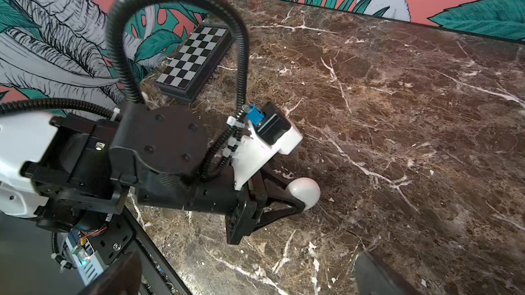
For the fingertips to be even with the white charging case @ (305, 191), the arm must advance 6.6 inches.
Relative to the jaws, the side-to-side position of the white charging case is 3.0 inches to the right.
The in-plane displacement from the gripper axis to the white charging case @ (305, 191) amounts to 3.0 inches to the right and 3.9 inches down.
